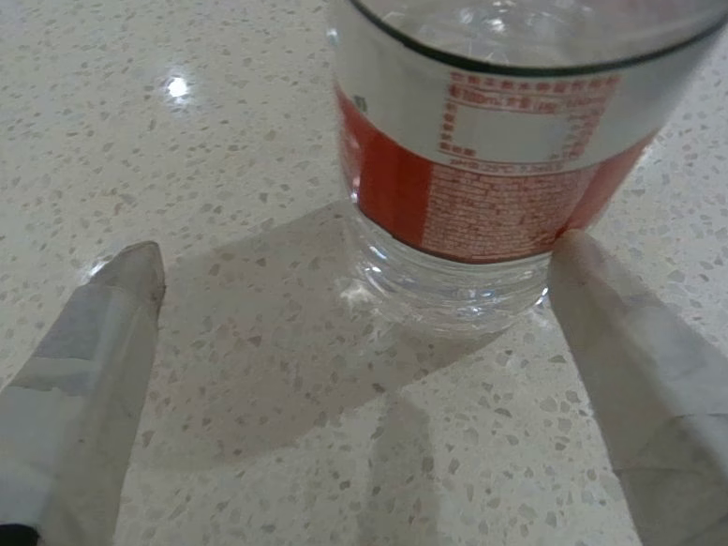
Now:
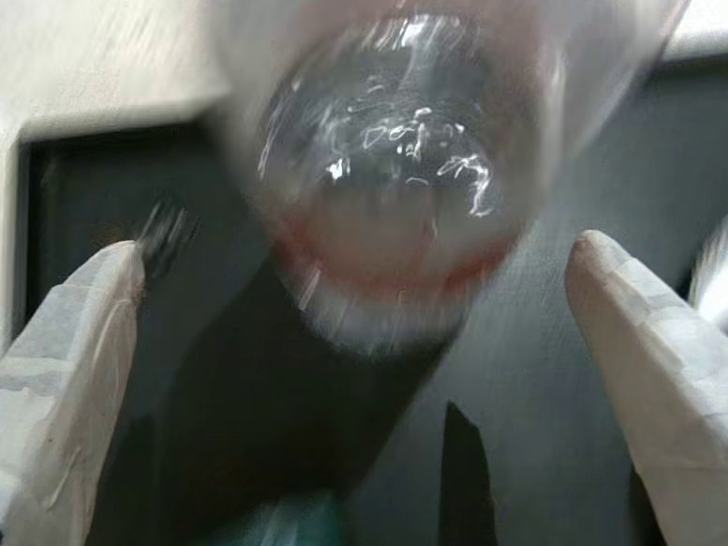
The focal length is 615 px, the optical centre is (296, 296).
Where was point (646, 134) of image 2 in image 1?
out of view
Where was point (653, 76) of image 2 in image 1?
out of view
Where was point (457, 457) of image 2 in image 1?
moved
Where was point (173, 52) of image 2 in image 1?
out of view
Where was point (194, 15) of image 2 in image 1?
out of view
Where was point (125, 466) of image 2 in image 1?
out of view
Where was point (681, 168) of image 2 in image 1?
out of view
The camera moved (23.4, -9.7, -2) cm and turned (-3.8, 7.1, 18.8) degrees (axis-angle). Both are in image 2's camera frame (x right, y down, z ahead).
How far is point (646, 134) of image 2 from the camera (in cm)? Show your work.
Match in image 1: out of view, so can't triangulate
Depth by eye ≈ 20.9 cm
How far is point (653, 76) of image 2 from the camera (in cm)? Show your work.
Match in image 1: out of view, so can't triangulate
Depth by eye ≈ 21.4 cm
